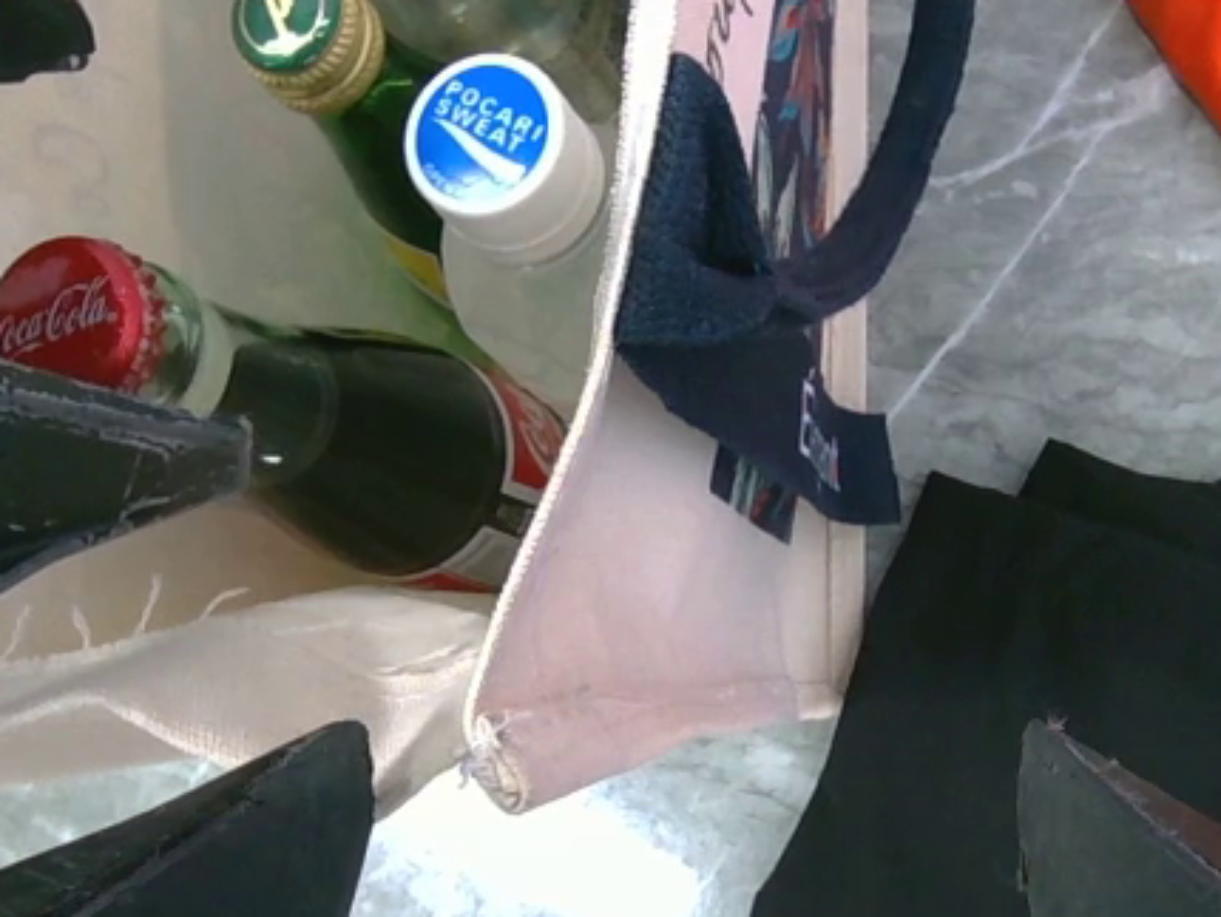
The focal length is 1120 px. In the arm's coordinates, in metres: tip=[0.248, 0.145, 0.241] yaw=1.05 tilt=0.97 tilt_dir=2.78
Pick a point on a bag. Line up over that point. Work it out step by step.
Bag: at (515, 682)
Spot straight below the gripper: (866, 722)
Error right in the picture: about -0.021 m
Error up in the picture: about 0.009 m
Picture right, in the arm's axes = (cos(yaw), sin(yaw)) = (cos(1.05), sin(1.05)) = (0.498, 0.867)
Picture up, in the arm's axes = (-sin(yaw), cos(yaw)) = (-0.867, 0.498)
Move = error right * picture right + error up * picture up = -0.021 * (0.498, 0.867) + 0.009 * (-0.867, 0.498) = (-0.018, -0.014) m
Target = tip + move = (0.248, 0.145) + (-0.018, -0.014) = (0.230, 0.131) m
Distance to move = sqrt((-0.018)^2 + (-0.014)^2) = 0.023 m
Lined up already (within 0.02 m)? 0.023 >= 0.02, so no
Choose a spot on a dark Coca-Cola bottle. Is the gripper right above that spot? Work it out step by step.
Dark Coca-Cola bottle: at (407, 455)
Spot straight below the gripper: (866, 722)
Error right in the picture: about -0.075 m
Error up in the picture: about 0.056 m
Picture right, in the arm's axes = (cos(yaw), sin(yaw)) = (cos(1.05), sin(1.05)) = (0.498, 0.867)
Picture up, in the arm's axes = (-sin(yaw), cos(yaw)) = (-0.867, 0.498)
Move = error right * picture right + error up * picture up = -0.075 * (0.498, 0.867) + 0.056 * (-0.867, 0.498) = (-0.086, -0.037) m
Target = tip + move = (0.248, 0.145) + (-0.086, -0.037) = (0.162, 0.108) m
Distance to move = sqrt((-0.086)^2 + (-0.037)^2) = 0.094 m
Lined up (within 0.02 m)? 0.094 >= 0.02, so no
